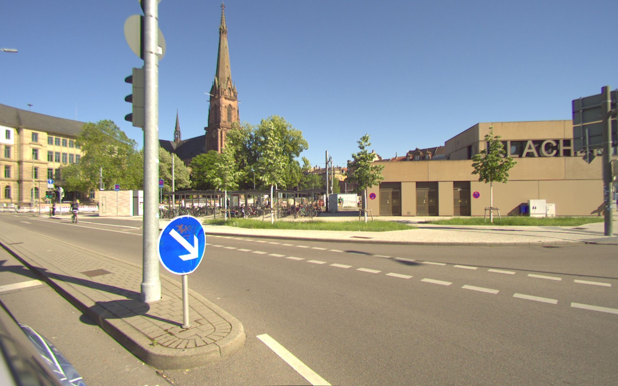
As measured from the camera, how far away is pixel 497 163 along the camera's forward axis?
63.6 ft

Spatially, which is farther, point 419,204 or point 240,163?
point 240,163

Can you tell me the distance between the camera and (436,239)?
11.8 m

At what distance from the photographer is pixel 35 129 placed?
7869 cm

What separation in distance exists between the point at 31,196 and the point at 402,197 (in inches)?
3559

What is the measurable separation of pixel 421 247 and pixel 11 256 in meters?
12.0

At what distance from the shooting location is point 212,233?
585 inches

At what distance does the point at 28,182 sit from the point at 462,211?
93978 mm

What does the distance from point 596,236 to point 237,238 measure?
14.5 metres

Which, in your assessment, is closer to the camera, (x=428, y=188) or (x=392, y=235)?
(x=392, y=235)

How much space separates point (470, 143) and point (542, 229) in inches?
568

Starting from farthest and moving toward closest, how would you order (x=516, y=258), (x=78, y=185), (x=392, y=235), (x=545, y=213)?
1. (x=78, y=185)
2. (x=545, y=213)
3. (x=392, y=235)
4. (x=516, y=258)

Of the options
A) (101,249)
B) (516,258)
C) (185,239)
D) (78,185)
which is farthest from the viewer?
(78,185)

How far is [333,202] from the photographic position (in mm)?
36166

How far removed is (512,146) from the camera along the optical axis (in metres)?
28.5

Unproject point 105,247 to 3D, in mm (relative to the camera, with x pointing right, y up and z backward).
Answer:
(-6524, -1773, -10523)

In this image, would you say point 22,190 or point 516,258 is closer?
point 516,258

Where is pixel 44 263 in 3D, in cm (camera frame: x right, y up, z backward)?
(-574, -154, -710)

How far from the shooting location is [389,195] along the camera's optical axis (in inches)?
1078

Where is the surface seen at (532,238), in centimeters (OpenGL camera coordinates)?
(834, -166, -1172)

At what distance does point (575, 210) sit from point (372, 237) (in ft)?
73.7

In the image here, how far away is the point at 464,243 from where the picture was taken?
10.7 m

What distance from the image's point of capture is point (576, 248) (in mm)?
10099
